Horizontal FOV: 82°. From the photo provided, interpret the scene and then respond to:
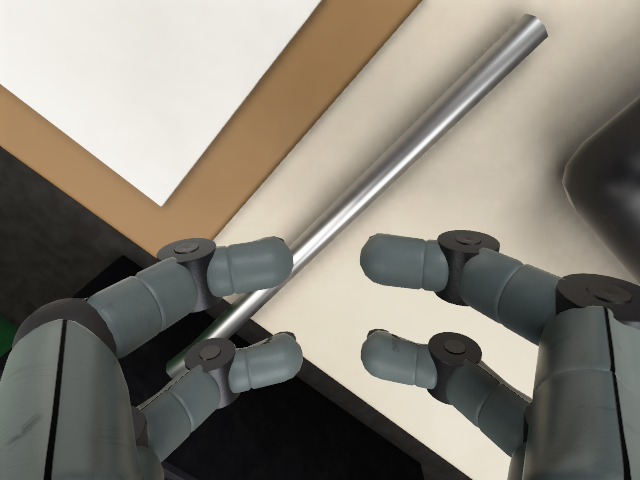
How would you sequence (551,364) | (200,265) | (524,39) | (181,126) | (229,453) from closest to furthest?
1. (551,364)
2. (200,265)
3. (524,39)
4. (181,126)
5. (229,453)

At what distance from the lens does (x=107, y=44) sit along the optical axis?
0.154m

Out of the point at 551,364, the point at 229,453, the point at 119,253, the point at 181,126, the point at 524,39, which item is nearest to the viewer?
the point at 551,364

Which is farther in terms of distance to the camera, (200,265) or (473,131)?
(473,131)

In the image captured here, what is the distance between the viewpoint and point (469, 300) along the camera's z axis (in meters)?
0.093

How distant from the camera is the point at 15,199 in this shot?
0.965 metres

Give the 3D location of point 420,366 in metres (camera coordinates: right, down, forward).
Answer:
(0.031, 0.039, 0.114)

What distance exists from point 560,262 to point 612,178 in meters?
0.068

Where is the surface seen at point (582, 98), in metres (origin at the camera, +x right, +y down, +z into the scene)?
(0.119, -0.064, 0.166)

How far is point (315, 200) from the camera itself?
0.188m

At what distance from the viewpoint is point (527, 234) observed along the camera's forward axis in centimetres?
19.3

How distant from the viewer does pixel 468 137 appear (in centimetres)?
17.4

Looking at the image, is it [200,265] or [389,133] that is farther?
[389,133]

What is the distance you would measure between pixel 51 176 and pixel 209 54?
10.1 cm

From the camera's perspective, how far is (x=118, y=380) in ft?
0.209

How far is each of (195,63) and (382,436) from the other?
4.587ft

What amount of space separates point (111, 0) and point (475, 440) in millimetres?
324

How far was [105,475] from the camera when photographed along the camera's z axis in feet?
0.147

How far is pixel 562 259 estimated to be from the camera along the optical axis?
7.80 inches

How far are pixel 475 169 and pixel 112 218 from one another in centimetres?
18.5

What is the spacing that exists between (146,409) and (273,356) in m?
0.038

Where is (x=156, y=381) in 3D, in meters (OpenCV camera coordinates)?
(-0.365, 0.316, 0.816)

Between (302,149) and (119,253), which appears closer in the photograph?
(302,149)
